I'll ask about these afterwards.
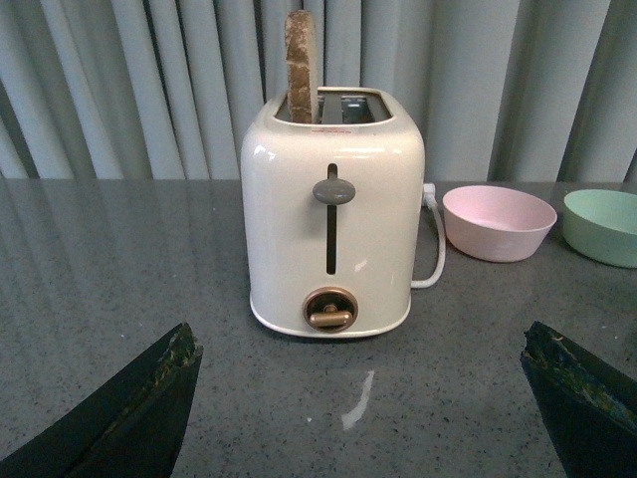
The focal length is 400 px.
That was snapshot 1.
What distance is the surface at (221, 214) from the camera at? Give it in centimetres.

51.8 cm.

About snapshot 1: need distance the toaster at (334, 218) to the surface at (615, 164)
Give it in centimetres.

58.3 cm.

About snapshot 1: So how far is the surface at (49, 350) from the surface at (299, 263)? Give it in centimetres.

21.2 cm.

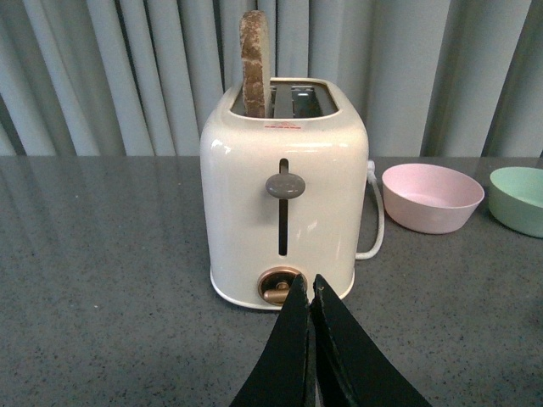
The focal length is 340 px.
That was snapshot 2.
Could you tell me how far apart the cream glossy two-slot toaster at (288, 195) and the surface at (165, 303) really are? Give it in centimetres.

18.0 cm.

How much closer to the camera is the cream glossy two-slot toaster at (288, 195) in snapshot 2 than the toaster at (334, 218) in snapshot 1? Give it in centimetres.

4.7 cm.

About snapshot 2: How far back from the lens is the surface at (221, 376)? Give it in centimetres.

24.7 cm.

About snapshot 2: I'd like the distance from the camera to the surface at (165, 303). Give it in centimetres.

30.7 cm.

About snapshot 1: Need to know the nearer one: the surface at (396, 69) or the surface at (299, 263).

The surface at (299, 263).

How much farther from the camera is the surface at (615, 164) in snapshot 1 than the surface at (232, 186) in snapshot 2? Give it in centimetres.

37.2 cm.

